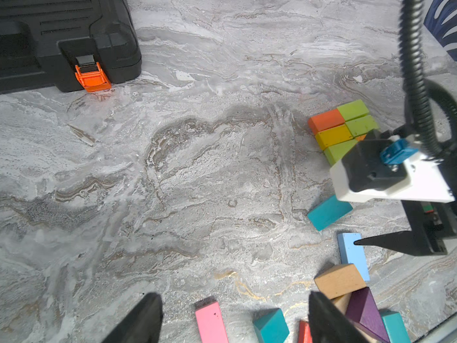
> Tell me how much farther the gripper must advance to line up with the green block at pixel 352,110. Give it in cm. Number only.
34.9
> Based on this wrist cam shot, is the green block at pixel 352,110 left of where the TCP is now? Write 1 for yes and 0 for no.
0
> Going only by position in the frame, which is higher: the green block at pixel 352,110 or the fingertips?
the green block at pixel 352,110
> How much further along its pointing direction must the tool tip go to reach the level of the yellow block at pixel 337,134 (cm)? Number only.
30.7
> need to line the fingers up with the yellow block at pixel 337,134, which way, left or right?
right
